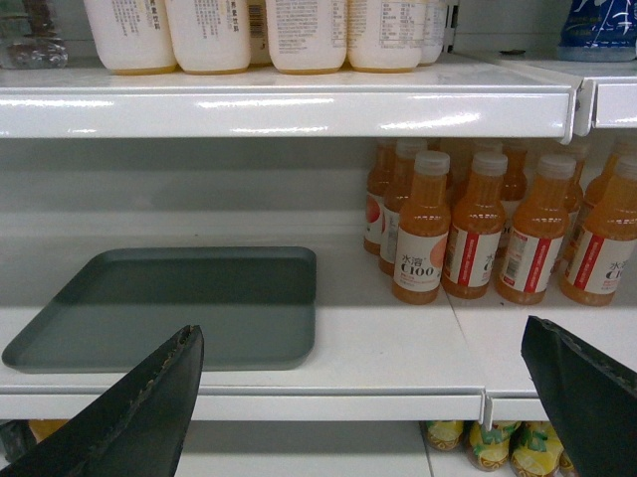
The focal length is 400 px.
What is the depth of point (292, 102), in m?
0.255
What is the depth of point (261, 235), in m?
0.685
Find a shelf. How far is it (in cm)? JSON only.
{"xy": [383, 343], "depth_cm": 46.6}
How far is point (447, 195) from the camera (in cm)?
49.8
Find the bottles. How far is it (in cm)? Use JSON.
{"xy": [478, 234], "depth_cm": 49.2}
